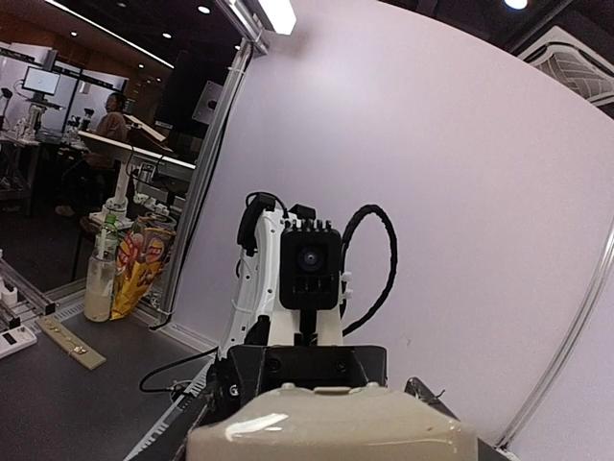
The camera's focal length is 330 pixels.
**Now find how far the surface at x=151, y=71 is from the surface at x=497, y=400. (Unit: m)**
Approximately 5.75m

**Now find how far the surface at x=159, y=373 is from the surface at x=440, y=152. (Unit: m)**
Approximately 0.76m

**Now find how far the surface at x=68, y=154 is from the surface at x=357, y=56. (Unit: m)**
Approximately 3.66m

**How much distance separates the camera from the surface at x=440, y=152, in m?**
Approximately 0.65m

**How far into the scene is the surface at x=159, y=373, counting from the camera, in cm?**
Approximately 59cm

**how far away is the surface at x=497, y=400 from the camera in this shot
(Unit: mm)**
Approximately 698mm

